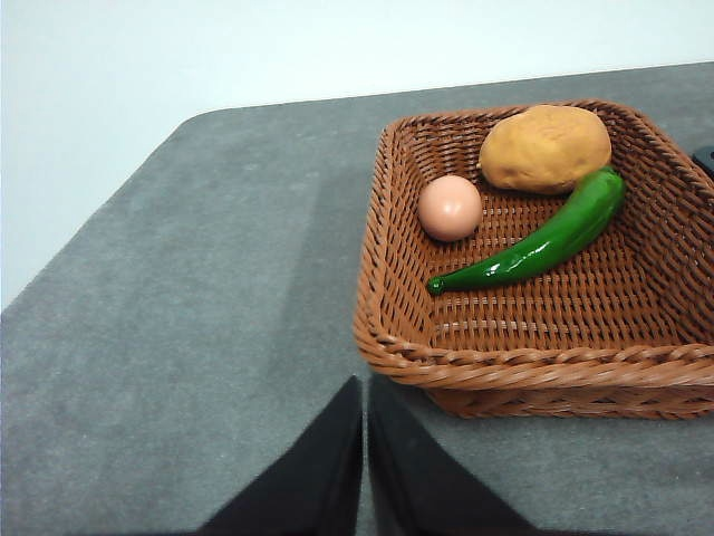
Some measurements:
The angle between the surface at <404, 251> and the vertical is 23 deg.
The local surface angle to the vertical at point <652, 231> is 24 deg.
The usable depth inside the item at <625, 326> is 5.2 centimetres.
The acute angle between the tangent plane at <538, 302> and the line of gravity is 87 deg.
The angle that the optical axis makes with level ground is 35 deg.
